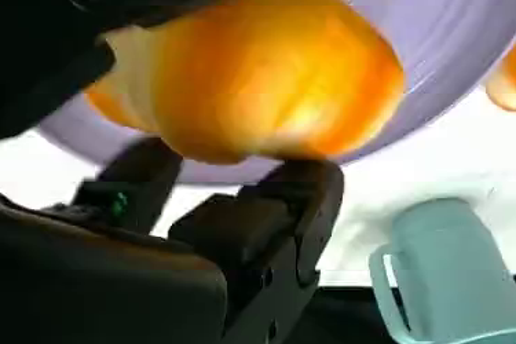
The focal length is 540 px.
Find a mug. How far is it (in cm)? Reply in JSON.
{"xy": [468, 315], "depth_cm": 32.6}
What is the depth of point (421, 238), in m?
0.364
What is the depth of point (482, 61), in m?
0.221
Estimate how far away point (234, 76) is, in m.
0.133
